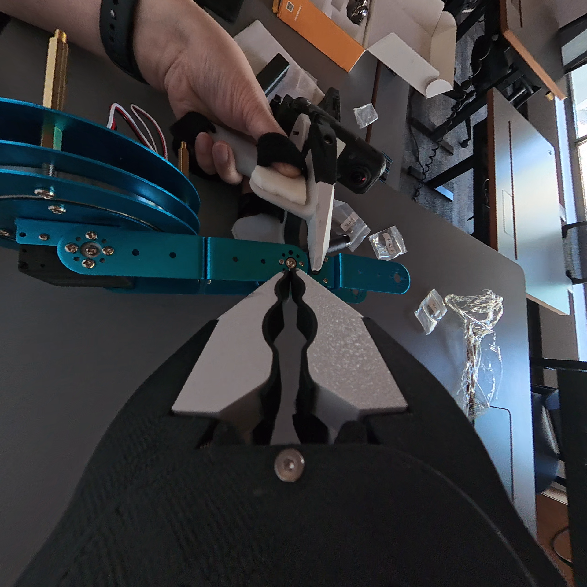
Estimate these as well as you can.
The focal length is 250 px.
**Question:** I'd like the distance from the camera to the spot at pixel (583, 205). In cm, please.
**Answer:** about 267.3 cm

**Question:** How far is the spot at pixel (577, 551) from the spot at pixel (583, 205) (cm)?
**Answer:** about 344.1 cm

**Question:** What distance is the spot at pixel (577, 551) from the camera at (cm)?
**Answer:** about 76.8 cm

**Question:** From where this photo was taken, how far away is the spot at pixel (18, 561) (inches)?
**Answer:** about 6.0 in

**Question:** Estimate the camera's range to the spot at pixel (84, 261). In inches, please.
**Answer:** about 4.6 in

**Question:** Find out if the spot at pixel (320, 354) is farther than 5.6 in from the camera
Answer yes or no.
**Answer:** no

